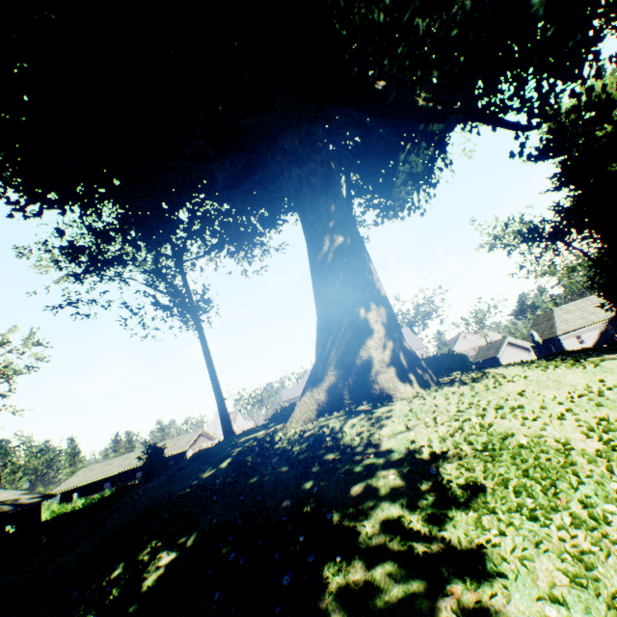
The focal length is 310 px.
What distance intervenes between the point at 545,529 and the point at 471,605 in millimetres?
1110

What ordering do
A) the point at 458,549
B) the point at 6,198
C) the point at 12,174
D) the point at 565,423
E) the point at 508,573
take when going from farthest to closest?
the point at 6,198, the point at 12,174, the point at 565,423, the point at 458,549, the point at 508,573

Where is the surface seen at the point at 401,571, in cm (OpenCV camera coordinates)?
(103, 292, 342)

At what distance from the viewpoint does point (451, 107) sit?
11.5 m

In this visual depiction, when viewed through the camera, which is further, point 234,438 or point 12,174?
point 12,174

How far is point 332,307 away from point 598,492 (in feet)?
21.5

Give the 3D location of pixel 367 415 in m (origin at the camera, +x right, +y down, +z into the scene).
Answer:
(1.40, 2.53, 7.26)

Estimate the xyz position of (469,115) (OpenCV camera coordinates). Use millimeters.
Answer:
(5819, -6966, 11117)

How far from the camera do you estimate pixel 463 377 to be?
8734 millimetres

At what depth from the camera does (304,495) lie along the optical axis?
5477 mm

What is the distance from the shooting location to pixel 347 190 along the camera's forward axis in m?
17.1

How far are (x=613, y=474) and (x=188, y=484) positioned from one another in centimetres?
947

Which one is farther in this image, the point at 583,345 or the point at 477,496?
the point at 583,345

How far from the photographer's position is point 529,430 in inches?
187

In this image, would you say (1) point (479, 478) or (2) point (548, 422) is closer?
(1) point (479, 478)

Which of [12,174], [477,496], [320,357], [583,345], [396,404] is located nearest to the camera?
[477,496]

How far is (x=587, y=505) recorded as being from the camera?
3.14 m

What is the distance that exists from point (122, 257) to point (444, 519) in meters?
24.0

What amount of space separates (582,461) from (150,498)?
436 inches

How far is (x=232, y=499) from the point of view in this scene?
21.2 feet

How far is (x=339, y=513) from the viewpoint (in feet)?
14.9

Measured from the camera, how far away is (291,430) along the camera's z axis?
8.71 m

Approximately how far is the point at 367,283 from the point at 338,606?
731 centimetres
